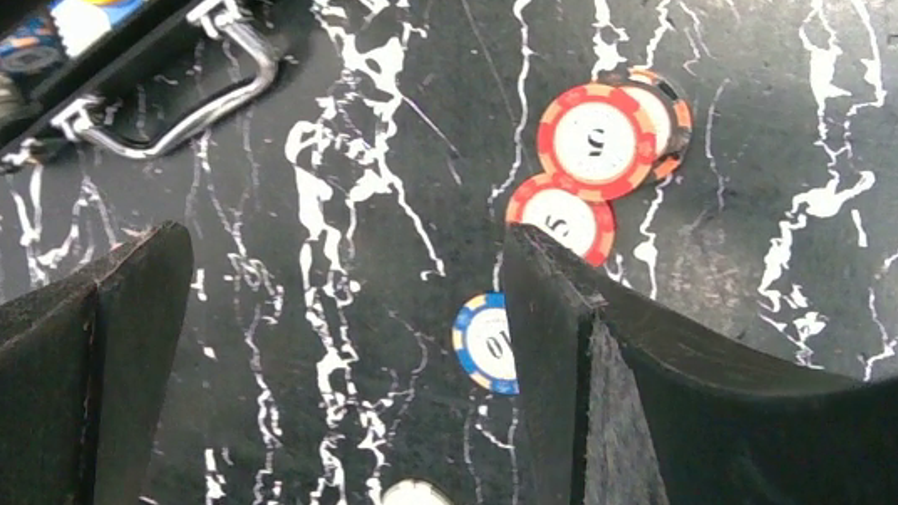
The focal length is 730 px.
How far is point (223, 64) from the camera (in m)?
0.337
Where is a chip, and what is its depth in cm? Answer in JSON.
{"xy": [598, 155], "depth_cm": 24.5}
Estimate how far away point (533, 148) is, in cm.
26.7
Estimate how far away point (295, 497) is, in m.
0.344
